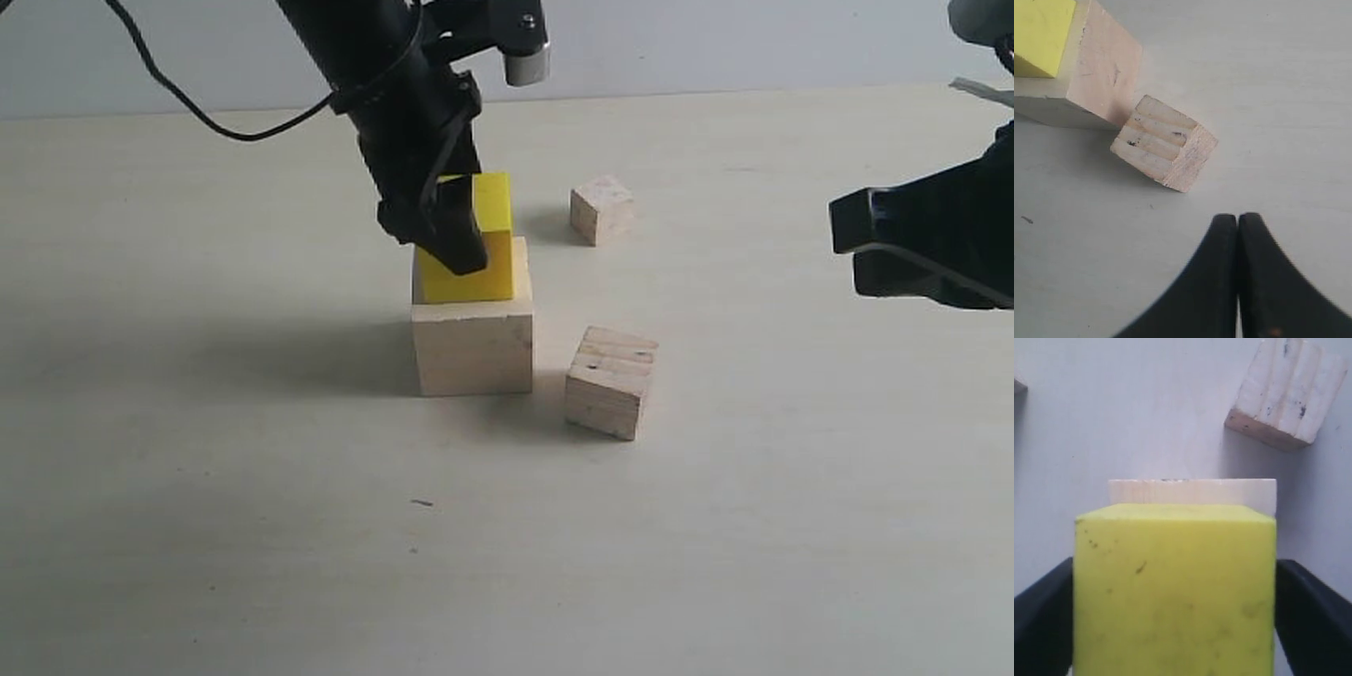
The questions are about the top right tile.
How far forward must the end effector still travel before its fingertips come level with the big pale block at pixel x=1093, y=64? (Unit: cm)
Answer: ~20.4 centimetres
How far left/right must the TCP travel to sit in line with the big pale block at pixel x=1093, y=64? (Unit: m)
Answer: left by 0.102 metres
